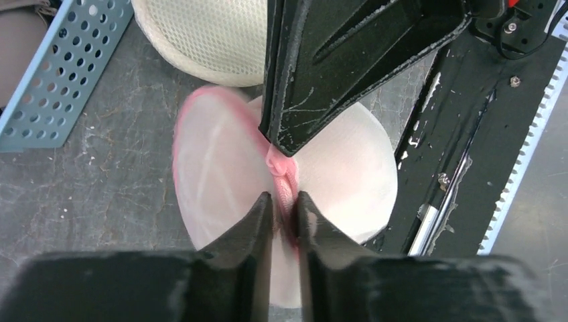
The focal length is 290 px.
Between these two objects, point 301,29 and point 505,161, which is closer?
point 301,29

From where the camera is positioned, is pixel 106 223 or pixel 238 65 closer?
pixel 238 65

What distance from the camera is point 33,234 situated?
29.6 cm

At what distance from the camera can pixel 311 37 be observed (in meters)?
0.09

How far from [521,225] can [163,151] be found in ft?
1.26

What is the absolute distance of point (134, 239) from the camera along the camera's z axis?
0.980 ft

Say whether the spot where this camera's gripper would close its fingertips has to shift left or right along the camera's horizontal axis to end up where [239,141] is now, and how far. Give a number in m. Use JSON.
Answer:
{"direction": "left", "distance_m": 0.023}

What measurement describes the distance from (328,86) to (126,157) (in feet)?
0.87

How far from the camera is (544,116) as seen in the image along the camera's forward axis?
12.03 inches

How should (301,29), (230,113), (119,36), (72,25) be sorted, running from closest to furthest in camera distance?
(301,29) → (230,113) → (72,25) → (119,36)

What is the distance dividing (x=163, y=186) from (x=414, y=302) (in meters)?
0.30

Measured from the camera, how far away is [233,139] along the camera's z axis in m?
0.15

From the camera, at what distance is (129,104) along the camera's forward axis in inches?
11.75

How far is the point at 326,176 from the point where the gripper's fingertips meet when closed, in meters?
0.02

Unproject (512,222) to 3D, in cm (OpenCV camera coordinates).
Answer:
(23.8, 6.4, 30.5)

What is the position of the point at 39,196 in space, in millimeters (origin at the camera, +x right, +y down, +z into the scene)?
(-258, 36, 296)

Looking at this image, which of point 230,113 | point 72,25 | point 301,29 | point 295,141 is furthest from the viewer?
point 72,25

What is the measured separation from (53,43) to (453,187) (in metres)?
0.38

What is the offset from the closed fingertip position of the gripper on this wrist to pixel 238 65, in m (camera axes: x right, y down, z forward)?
(-0.045, -0.107, 0.117)

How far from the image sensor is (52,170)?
29.7 cm

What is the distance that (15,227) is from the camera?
296mm

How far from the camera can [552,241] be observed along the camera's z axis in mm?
305

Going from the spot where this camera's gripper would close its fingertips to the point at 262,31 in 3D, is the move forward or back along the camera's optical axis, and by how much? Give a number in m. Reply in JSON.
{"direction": "forward", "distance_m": 0.105}

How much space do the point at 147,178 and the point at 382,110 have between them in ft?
0.84

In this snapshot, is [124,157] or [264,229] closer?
[264,229]

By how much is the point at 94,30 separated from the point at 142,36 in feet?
0.16

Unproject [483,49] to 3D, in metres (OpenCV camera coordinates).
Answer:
(0.208, -0.119, 0.305)
